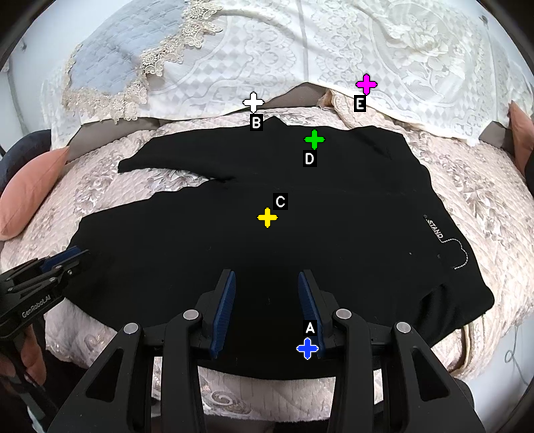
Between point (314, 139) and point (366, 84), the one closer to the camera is point (314, 139).
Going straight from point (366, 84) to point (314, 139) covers 12.2 inches.
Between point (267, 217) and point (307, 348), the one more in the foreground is point (307, 348).
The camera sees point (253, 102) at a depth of 18.4 inches.
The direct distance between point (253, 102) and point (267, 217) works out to 15.6 inches.
